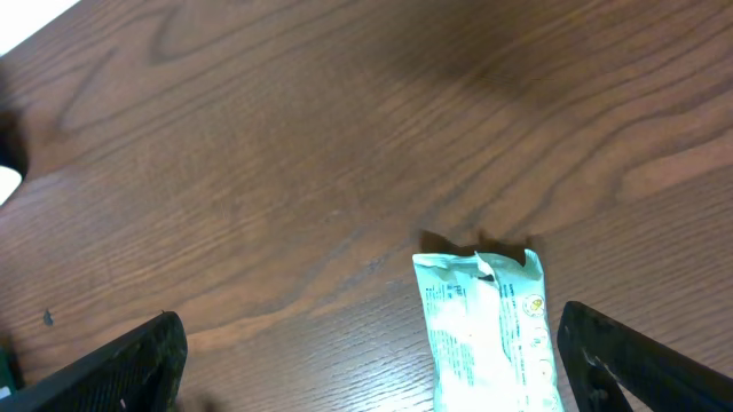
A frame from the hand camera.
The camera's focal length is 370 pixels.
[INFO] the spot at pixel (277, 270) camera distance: 11 inches
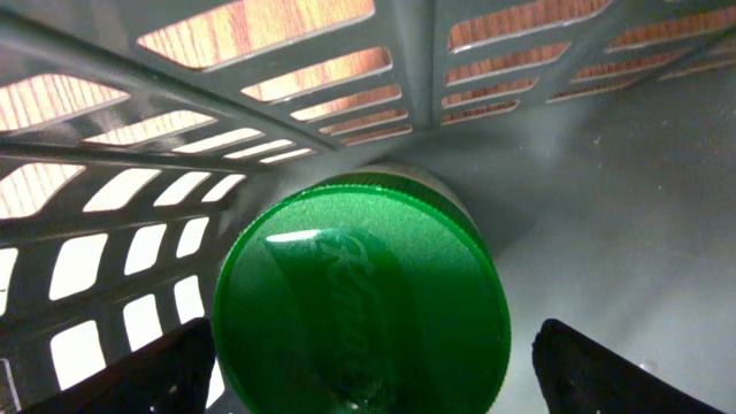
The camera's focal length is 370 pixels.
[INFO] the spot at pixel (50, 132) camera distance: 3 inches
